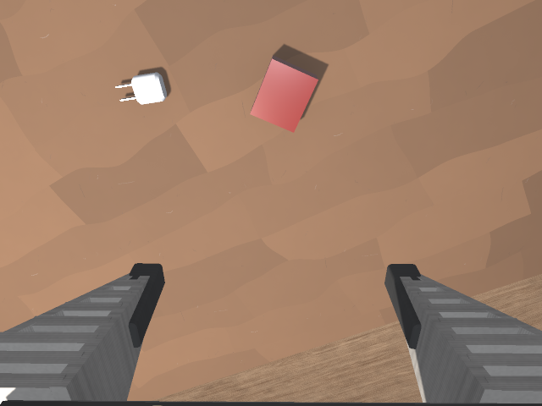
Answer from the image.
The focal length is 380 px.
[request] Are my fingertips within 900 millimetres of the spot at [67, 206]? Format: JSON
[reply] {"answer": true}
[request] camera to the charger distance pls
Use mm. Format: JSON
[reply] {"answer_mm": 361}
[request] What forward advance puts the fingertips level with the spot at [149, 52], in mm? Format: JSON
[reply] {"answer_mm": 300}
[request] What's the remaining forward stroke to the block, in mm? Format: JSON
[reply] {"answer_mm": 270}
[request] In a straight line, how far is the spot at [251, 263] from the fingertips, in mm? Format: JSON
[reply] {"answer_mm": 370}
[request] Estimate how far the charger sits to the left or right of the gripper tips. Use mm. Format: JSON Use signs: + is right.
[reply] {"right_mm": -122}
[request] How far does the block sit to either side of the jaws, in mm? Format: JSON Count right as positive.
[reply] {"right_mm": 9}
